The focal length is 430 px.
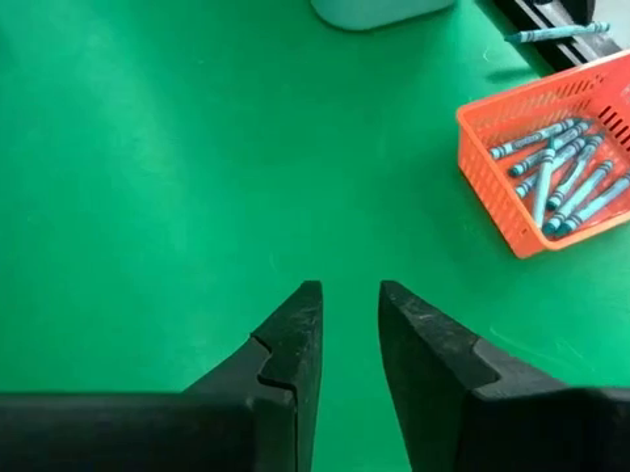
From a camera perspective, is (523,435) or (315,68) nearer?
(523,435)

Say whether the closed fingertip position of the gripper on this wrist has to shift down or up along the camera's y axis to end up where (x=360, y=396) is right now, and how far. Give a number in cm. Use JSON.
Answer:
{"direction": "down", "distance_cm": 8.3}

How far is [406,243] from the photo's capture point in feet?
1.018

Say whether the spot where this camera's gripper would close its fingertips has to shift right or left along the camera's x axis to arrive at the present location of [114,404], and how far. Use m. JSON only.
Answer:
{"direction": "left", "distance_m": 0.027}

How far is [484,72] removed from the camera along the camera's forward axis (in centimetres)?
37.5

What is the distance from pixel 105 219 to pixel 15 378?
12.0cm

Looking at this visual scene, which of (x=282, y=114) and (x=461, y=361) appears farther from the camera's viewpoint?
(x=282, y=114)

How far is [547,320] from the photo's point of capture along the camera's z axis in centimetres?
28.6

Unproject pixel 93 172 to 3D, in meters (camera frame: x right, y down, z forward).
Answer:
(-0.176, -0.051, 0.340)

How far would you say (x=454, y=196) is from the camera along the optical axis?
0.325m

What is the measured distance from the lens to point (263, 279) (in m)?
0.301

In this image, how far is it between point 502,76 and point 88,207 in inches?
14.23

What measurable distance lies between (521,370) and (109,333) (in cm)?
28.3

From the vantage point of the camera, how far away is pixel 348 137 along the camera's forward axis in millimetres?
350

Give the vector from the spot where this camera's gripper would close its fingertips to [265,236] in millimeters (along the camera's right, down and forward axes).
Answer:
(-47, -18, 206)

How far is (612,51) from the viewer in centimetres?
37.5

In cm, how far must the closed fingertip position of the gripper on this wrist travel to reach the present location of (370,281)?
19.2

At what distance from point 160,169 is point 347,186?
0.487 ft

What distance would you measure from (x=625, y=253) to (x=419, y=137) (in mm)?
173

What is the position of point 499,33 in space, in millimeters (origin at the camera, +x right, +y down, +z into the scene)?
(172, -189, 394)

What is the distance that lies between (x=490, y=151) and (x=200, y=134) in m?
0.233

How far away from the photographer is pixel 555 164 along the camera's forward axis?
323mm

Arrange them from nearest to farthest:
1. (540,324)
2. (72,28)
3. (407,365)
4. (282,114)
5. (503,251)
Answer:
(407,365) < (540,324) < (503,251) < (282,114) < (72,28)

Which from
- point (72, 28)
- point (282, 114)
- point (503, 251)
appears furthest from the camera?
point (72, 28)

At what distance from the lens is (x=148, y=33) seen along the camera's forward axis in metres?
0.403

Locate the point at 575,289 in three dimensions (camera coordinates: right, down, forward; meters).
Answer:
(0.181, 0.037, 0.294)

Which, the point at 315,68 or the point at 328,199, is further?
the point at 315,68
